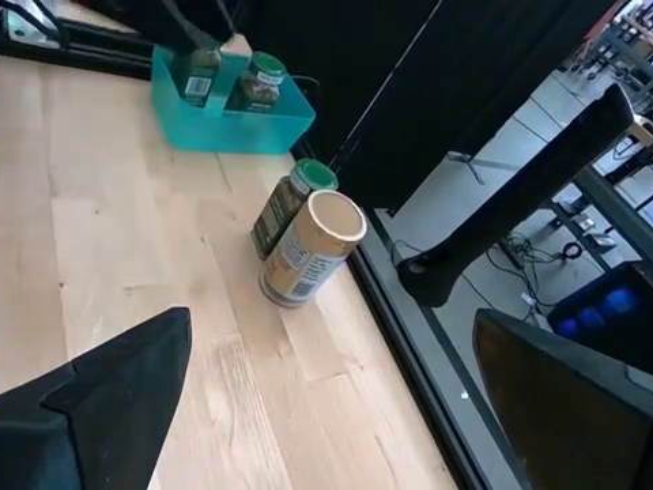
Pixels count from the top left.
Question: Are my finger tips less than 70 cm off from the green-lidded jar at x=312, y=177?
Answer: Yes

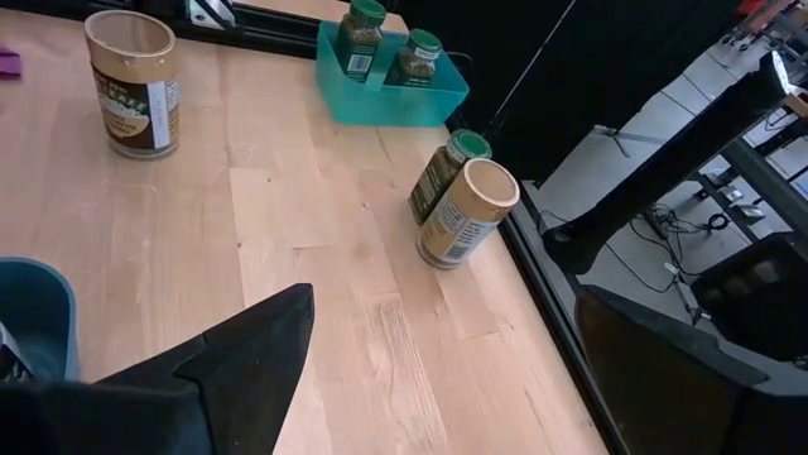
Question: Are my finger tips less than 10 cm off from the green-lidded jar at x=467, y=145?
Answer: No

